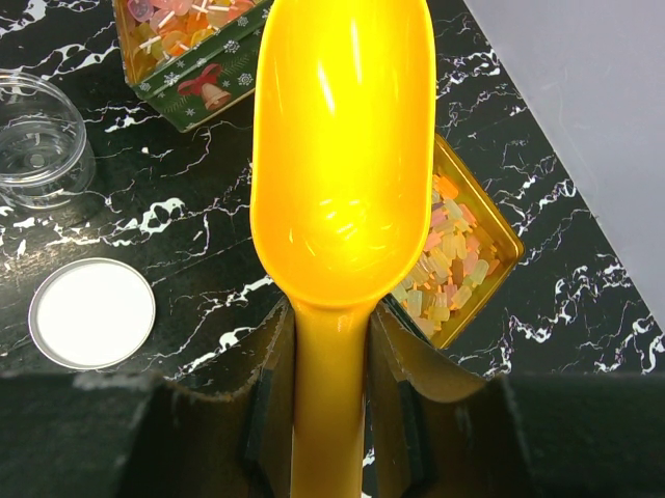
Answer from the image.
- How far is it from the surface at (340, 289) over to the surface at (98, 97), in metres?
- 0.358 m.
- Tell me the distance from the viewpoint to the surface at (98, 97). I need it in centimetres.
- 36.2 cm.
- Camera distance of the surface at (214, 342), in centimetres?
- 34.9 cm.
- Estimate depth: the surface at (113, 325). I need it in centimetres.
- 32.0 cm.
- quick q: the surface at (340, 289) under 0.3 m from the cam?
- Yes.
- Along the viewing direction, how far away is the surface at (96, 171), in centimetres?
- 34.6 cm.
